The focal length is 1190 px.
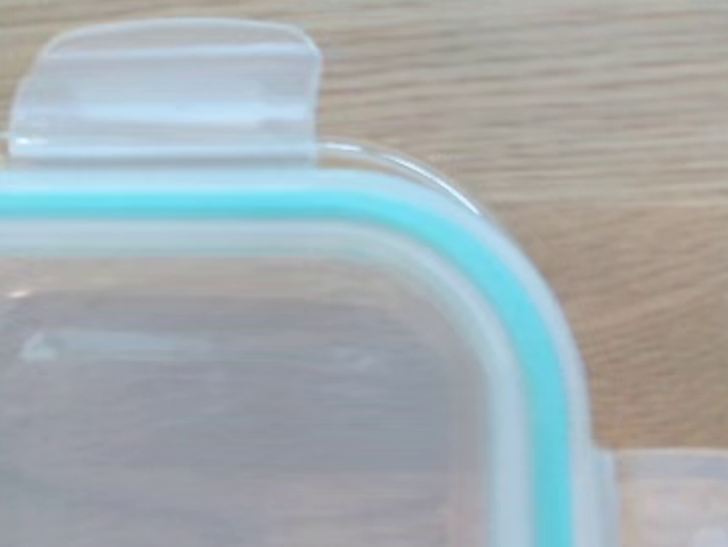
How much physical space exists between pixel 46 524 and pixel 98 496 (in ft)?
0.037

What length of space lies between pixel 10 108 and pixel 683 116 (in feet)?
0.454

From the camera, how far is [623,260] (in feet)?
0.763

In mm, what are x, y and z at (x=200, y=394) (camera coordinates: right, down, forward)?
(-32, 24, 236)

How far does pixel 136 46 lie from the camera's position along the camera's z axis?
0.251m

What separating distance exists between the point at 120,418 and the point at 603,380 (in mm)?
94

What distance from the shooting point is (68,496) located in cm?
23.3

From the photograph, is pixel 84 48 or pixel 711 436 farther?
pixel 84 48

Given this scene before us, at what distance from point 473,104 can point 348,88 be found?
26mm

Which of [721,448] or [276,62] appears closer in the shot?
[721,448]

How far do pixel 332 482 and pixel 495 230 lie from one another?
0.058 metres

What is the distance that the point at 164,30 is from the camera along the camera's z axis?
9.88 inches

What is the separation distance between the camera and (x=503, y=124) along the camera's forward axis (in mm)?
240

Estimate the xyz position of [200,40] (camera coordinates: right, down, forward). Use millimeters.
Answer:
(-35, -49, 249)

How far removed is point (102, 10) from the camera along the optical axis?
25.3 centimetres

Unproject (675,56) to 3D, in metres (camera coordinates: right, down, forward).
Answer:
(0.062, -0.043, 0.239)

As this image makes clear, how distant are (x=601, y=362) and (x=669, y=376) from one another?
0.041ft

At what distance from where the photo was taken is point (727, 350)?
228 mm

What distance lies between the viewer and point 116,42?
252 mm

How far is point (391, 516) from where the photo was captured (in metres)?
0.228
